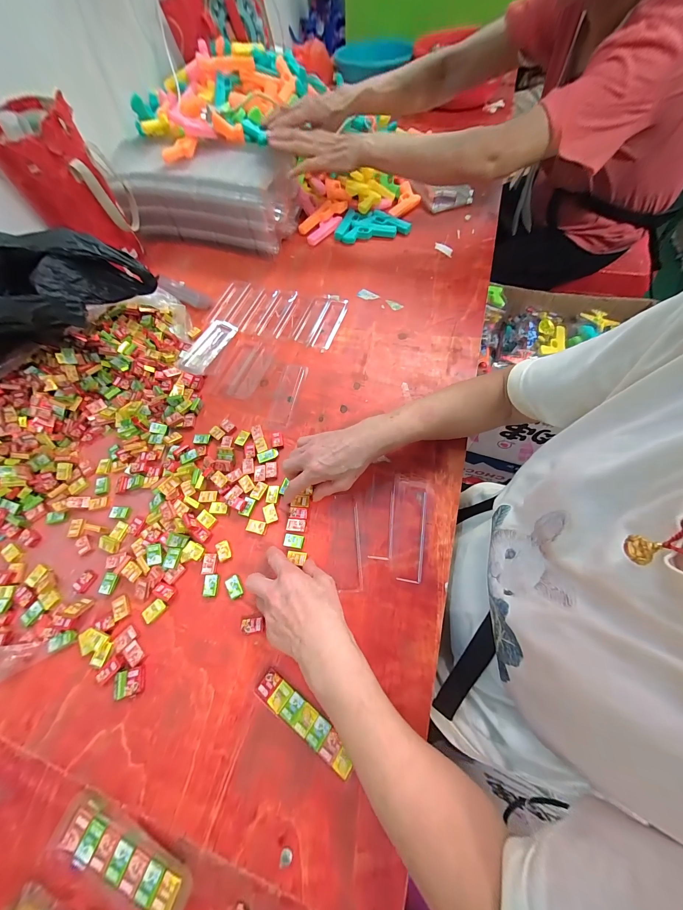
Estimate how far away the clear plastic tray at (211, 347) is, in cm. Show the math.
Endpoints: (226, 321), (185, 372)
Physical size ≈ 12.2 cm
Apparent size = √((226 − 185)² + (372 − 321)²) = 65 px
Focal length ≈ 290 px
Depth = focal length × physical size / apparent size = 290 × 12.2 / 65 = 54.4 cm
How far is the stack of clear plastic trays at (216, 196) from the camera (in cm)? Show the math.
Endpoints: (111, 163), (298, 192)
Physical size ≈ 43.6 cm
Apparent size = √((298 − 111)² + (192 − 163)²) = 189 px
Depth = focal length × physical size / apparent size = 290 × 43.6 / 189 = 66.9 cm
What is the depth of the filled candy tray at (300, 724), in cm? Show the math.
Endpoints: (261, 679), (352, 768)
Physical size ≈ 13.4 cm
Apparent size = √((352 − 261)² + (768 − 679)²) = 127 px
Depth = focal length × physical size / apparent size = 290 × 13.4 / 127 = 30.6 cm
